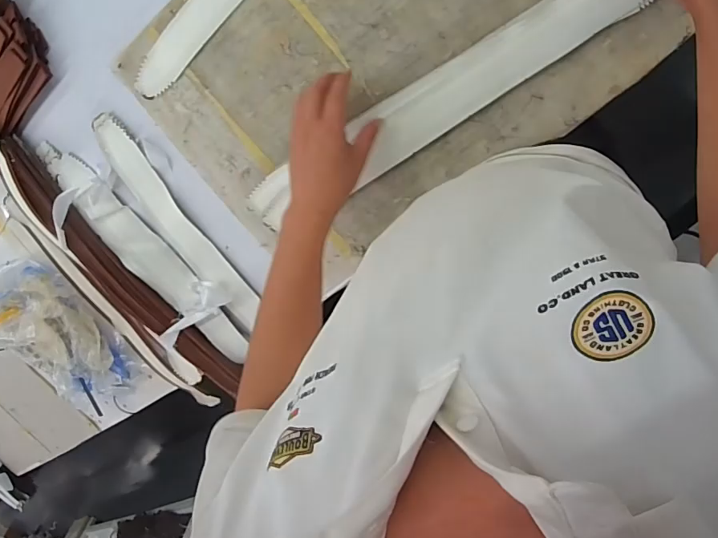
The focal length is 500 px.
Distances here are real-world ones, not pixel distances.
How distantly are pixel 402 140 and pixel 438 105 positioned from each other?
0.201 ft

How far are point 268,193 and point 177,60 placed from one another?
20.6 centimetres

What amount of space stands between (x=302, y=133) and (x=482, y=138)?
0.218 meters

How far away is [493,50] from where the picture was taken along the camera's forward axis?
486mm

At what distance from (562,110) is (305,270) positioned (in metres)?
0.347

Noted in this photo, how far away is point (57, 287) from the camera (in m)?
0.729

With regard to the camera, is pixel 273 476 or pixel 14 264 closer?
pixel 273 476

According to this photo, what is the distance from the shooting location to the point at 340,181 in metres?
0.494

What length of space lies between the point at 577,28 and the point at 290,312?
436mm

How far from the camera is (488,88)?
51.5cm

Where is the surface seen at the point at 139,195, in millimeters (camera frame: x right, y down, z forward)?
(-308, -93, 641)

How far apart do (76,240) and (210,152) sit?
0.865 ft

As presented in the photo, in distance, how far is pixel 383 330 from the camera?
31.4 centimetres

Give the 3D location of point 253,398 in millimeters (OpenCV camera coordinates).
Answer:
(-104, 133, 482)

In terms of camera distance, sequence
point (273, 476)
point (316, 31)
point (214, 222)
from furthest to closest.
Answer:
point (214, 222) → point (316, 31) → point (273, 476)

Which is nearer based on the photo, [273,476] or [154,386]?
[273,476]

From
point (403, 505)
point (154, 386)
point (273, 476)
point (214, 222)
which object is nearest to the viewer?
point (403, 505)

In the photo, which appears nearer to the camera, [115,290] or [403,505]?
[403,505]

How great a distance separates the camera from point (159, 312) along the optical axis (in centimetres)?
71.6

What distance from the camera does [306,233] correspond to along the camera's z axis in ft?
1.601

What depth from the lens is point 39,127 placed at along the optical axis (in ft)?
1.994

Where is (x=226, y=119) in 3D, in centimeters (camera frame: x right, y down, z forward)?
(-16.7, -18.3, 58.3)

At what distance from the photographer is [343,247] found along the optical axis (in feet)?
2.165
